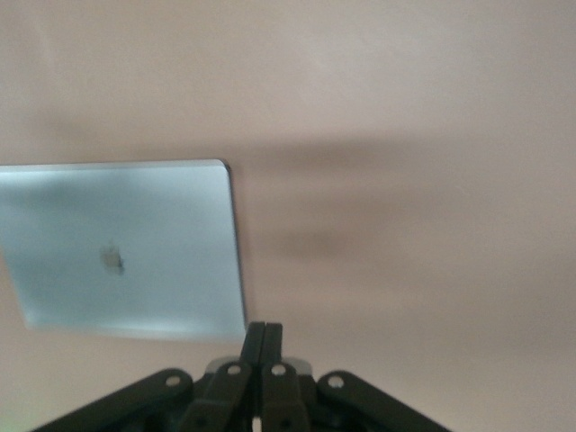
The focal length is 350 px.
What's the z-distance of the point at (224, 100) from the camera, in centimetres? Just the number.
33.9
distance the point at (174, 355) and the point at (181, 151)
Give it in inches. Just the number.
10.5
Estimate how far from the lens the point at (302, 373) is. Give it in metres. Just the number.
0.124
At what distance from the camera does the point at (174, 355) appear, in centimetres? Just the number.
45.1
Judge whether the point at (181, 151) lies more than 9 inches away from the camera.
yes
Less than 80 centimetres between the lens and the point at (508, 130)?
yes
